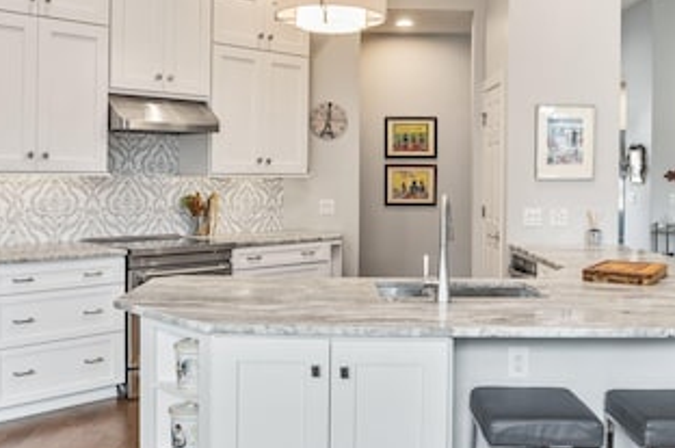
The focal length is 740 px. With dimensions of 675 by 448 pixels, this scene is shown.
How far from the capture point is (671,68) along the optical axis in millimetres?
8962

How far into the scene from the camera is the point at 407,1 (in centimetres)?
589

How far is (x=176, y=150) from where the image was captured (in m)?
5.49

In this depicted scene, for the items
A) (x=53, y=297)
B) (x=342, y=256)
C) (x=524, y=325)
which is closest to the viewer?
(x=524, y=325)

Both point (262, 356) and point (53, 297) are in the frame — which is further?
point (53, 297)

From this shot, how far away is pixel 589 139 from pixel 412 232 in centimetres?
283

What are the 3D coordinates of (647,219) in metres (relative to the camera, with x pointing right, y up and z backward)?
(3.78, 0.07, -9.13)

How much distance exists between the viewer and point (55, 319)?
4346mm

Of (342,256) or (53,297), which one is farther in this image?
(342,256)

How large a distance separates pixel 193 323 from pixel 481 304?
3.53 feet

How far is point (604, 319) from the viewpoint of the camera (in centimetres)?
262

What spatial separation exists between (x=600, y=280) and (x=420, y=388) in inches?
53.6

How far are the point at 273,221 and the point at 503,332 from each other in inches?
149

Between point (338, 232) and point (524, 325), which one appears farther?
point (338, 232)

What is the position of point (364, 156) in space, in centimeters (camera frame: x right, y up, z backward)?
(27, 70, -756)

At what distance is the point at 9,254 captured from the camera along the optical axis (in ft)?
13.9

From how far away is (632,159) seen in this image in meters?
9.16

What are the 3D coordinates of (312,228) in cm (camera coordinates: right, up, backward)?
(-21, -2, -620)

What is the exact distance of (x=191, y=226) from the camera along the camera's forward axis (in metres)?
5.56

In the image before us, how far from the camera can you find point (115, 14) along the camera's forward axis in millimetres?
4694

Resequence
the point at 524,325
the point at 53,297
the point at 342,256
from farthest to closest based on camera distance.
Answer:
the point at 342,256 → the point at 53,297 → the point at 524,325

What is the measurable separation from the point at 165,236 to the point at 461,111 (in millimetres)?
3519

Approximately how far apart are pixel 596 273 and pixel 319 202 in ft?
9.80
